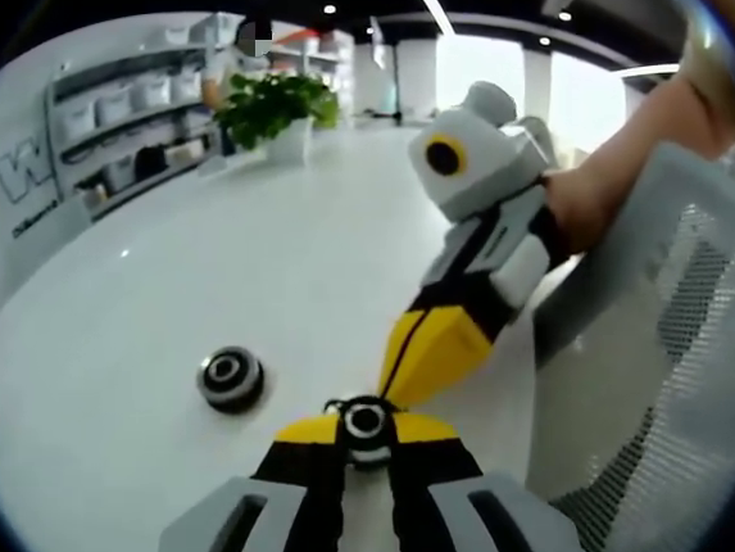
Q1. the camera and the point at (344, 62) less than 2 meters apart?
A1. no

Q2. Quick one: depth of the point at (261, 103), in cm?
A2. 58.3 centimeters

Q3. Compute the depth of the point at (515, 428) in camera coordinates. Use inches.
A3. 4.8 inches

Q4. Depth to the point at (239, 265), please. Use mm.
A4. 272 millimeters

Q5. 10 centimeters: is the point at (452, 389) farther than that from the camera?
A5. yes

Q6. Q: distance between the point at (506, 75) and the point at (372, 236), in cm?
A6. 524.4 centimeters

